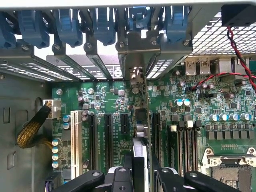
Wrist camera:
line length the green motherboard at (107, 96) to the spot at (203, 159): 6 inches
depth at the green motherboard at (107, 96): 8 inches
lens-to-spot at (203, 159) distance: 8 inches
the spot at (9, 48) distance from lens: 4 inches
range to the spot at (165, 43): 4 inches
